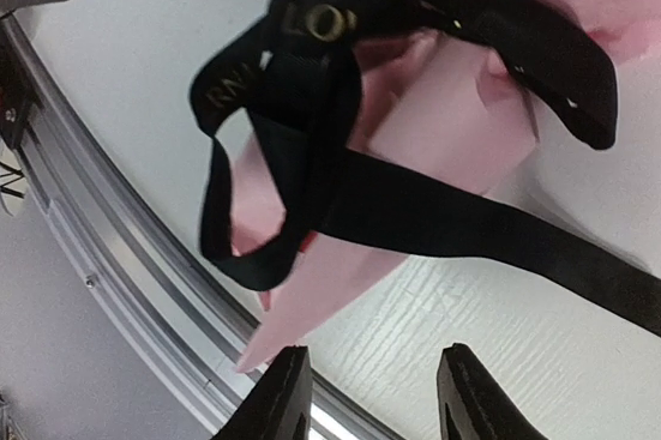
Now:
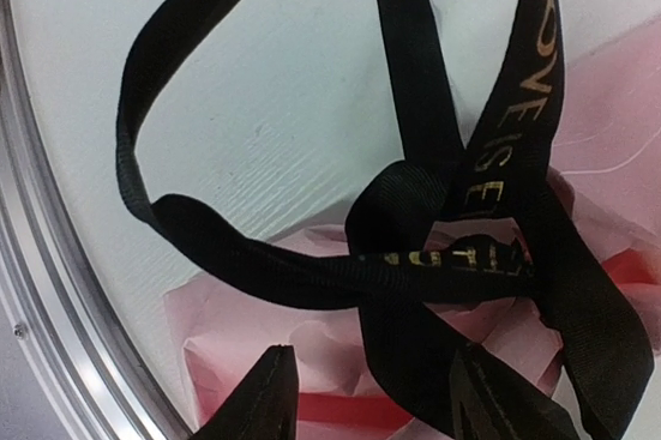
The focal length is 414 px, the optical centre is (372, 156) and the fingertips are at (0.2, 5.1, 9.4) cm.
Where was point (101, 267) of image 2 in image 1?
[162, 209]
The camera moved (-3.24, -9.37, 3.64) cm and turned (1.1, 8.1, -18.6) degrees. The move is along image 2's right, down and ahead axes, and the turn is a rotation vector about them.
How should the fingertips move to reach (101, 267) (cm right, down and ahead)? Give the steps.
Same point in image 1: (162, 209)
Lens distortion: too large to triangulate
Estimated depth ≈ 20.0 cm
Right of the camera ≈ -15.9 cm
Down from the camera ≈ 6.5 cm
Offset = (right, down, depth) - fingertips = (-15.9, 6.5, 20.0) - (0.2, 5.1, 9.4) = (-16.1, 1.4, 10.6) cm
Between the fingers? no
